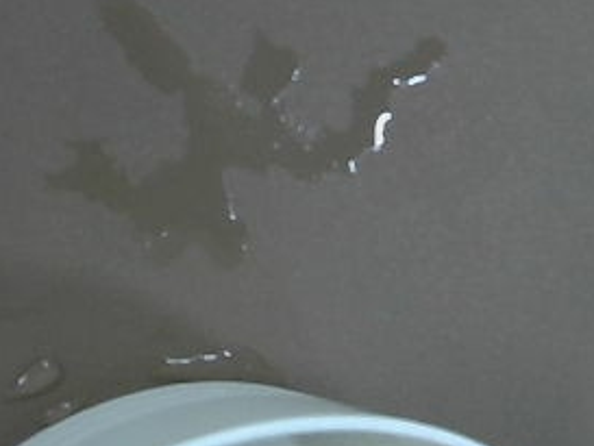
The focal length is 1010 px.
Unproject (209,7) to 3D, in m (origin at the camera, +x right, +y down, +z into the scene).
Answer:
(-0.014, -0.034, 0.157)

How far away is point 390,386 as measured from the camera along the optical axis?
185mm

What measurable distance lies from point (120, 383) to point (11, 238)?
0.030 m

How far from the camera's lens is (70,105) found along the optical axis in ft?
0.498

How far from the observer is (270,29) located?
0.162 meters

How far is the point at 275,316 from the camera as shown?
0.173 metres

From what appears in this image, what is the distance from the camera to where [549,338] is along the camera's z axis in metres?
0.198

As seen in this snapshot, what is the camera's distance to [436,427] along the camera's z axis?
19.1 centimetres

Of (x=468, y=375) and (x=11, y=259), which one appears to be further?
(x=468, y=375)

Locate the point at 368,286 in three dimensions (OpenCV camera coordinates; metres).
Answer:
(0.013, 0.011, 0.179)

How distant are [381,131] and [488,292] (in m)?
0.039

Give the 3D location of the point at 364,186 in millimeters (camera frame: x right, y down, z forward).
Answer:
(12, -6, 174)

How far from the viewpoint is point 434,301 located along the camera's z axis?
0.607 feet

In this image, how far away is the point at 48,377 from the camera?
0.159 meters

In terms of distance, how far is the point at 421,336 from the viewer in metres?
0.185

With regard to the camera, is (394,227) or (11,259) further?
(394,227)

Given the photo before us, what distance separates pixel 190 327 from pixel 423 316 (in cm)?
4.4

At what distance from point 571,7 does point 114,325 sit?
10.0 centimetres

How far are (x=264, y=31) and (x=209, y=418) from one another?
62 millimetres

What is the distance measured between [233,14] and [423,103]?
0.125 feet
